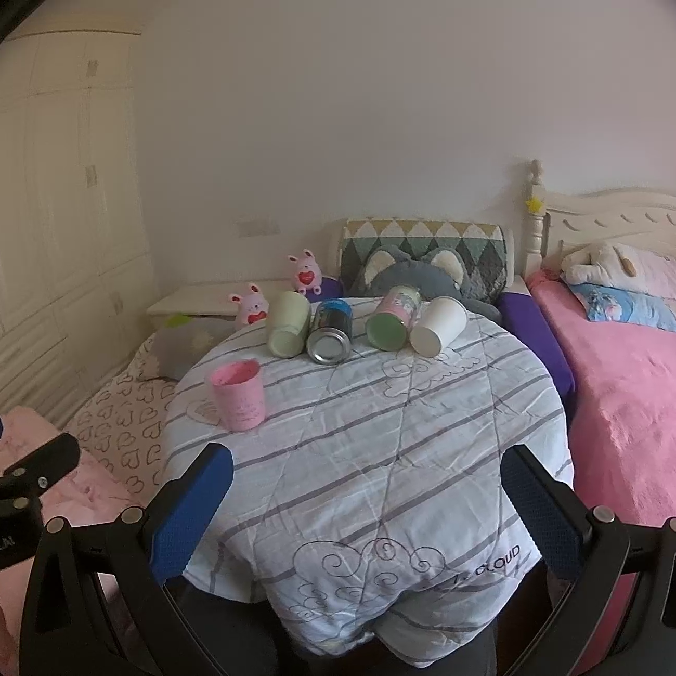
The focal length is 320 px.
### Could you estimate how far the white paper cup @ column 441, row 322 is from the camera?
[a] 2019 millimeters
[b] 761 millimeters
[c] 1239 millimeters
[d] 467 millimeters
[d]

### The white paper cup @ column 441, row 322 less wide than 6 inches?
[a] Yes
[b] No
[a]

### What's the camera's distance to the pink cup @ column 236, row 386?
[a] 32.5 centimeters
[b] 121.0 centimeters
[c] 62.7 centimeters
[a]

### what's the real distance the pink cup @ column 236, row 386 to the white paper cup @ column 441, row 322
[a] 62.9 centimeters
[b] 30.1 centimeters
[b]

